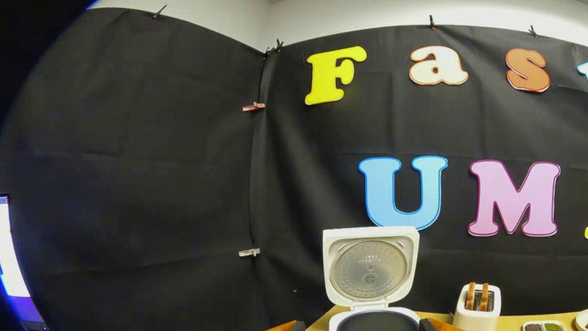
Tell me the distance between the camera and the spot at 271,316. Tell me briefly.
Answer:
The camera is 99.2 centimetres from the spot at 271,316.
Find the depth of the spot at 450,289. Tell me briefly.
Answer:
Somewhere near 66.1 centimetres.
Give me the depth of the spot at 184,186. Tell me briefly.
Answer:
It's roughly 88.4 centimetres from the lens.
